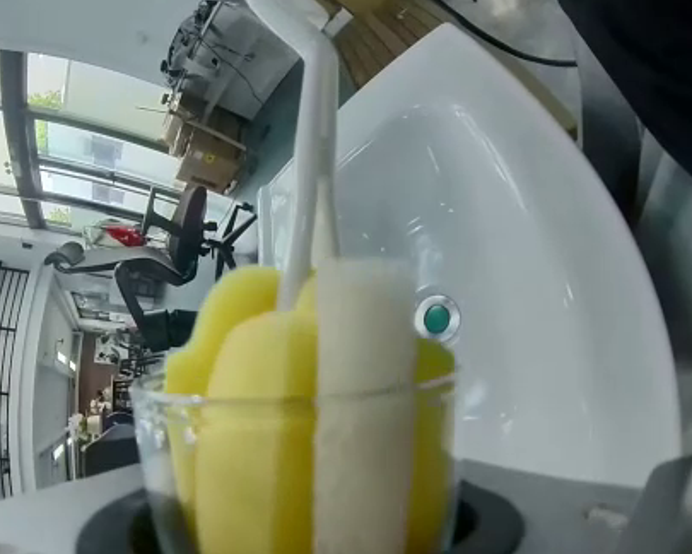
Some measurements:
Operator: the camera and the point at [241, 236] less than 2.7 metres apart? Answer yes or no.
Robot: Yes
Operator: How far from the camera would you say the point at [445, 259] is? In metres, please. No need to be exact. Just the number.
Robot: 0.3
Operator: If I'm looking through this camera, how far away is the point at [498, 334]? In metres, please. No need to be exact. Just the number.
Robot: 0.3
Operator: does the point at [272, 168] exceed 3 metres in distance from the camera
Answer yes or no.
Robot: No
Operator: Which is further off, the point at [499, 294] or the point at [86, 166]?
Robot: point at [86, 166]
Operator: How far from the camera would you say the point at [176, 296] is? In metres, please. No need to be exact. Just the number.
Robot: 2.5
